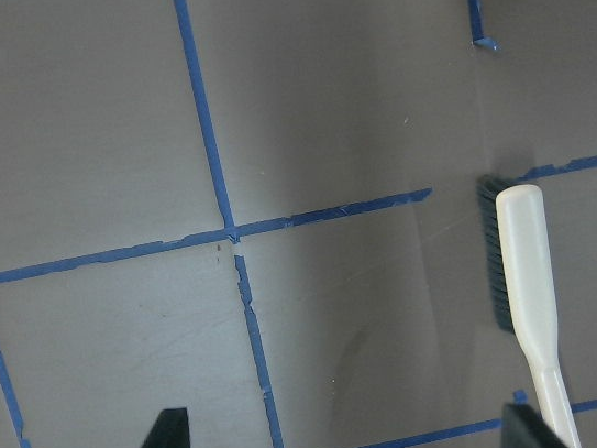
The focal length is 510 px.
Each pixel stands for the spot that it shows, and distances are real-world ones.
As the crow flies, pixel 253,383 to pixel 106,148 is 10.2 inches.
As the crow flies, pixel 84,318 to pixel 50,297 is 1.4 inches.
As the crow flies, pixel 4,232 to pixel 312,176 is 11.1 inches.
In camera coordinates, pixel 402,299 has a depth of 19.1 inches.
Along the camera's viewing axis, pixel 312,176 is 18.1 inches out.
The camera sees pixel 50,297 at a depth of 18.9 inches.
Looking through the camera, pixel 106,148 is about 17.8 inches away.
